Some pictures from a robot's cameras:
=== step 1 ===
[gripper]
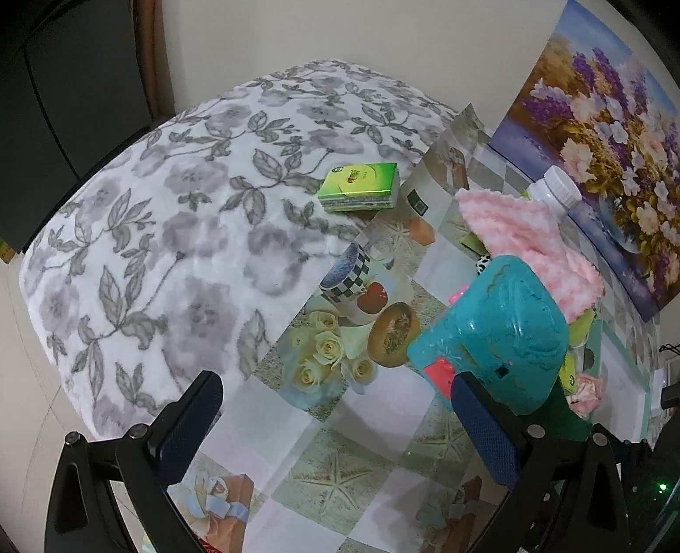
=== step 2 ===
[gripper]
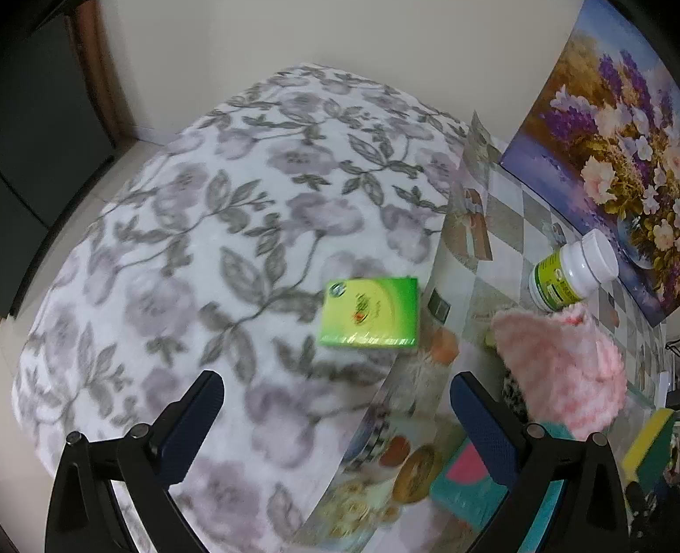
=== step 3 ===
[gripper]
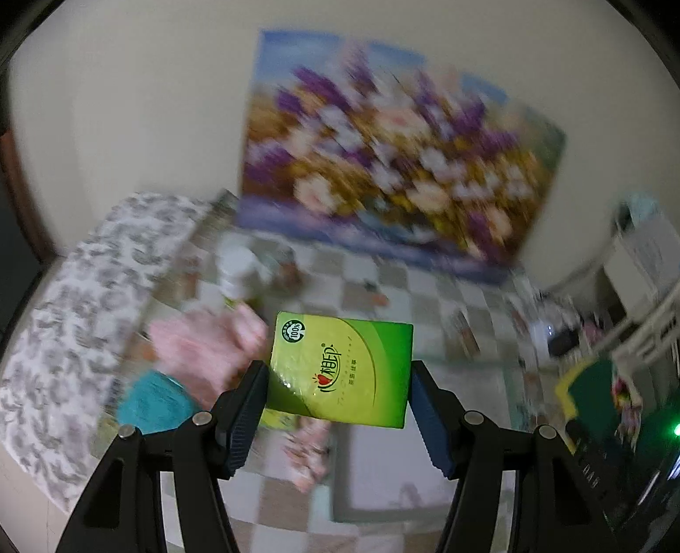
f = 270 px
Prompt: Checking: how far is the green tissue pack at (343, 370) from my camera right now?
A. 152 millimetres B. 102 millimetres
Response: B

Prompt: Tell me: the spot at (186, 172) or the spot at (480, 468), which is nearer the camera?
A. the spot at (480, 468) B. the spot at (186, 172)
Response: A

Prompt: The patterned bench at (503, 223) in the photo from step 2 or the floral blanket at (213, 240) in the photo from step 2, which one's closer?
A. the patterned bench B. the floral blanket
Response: B

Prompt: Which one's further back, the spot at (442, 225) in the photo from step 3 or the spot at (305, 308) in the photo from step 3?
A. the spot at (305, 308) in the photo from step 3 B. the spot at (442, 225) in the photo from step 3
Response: B

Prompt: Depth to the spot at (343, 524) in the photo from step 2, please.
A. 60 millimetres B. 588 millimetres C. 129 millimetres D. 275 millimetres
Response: C

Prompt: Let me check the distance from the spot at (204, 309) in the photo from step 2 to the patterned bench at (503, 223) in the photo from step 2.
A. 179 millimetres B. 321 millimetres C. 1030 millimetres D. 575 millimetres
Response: B

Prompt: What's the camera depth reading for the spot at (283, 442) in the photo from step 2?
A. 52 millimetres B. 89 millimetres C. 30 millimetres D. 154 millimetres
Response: D

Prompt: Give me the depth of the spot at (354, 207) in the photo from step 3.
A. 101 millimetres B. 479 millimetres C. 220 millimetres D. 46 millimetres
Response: B

